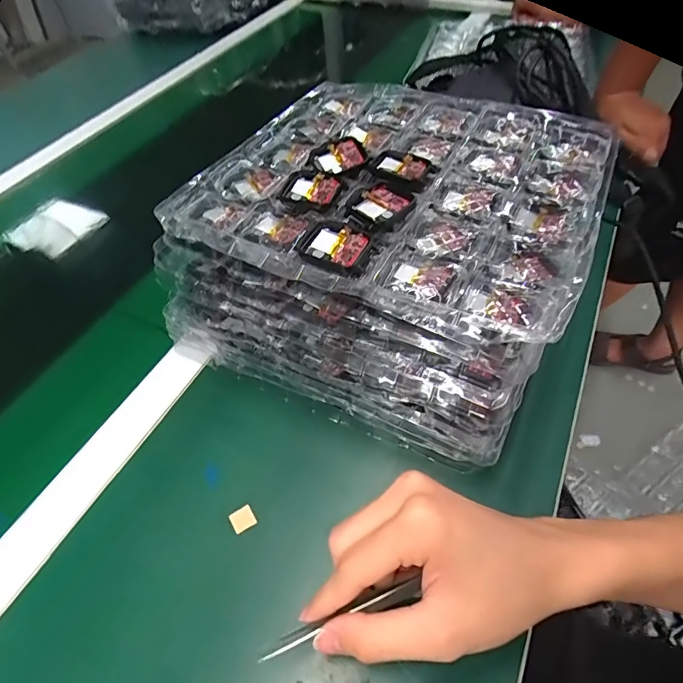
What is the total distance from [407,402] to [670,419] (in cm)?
107.2

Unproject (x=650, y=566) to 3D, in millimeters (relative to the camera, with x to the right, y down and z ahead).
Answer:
(179, 130, 262)

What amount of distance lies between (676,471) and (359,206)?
1.048 m

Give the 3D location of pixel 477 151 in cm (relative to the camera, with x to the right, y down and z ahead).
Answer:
(11.3, -15.7, 37.5)

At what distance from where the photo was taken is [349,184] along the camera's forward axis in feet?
1.146

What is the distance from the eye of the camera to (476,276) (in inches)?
11.28

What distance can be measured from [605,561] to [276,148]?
39.3 cm

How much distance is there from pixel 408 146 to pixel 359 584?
33.3cm

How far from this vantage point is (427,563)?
230 millimetres

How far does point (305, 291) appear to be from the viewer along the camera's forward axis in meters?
0.325

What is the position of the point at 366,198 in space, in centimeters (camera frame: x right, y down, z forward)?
(1.8, -10.4, 33.0)

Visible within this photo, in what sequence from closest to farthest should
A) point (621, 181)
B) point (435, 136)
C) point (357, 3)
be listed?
1. point (435, 136)
2. point (621, 181)
3. point (357, 3)

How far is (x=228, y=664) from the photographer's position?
276 mm

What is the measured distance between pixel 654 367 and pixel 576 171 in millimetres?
959

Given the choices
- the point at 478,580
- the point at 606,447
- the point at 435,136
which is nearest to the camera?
the point at 478,580

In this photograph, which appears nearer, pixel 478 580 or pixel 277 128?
pixel 478 580

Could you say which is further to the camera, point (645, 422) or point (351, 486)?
point (645, 422)

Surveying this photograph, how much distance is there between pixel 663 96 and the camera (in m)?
0.597

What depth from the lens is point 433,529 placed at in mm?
228

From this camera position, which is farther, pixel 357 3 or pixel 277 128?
pixel 357 3

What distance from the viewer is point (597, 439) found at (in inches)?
41.74

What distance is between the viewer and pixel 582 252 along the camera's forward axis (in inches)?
11.34

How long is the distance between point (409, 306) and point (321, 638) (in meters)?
0.190
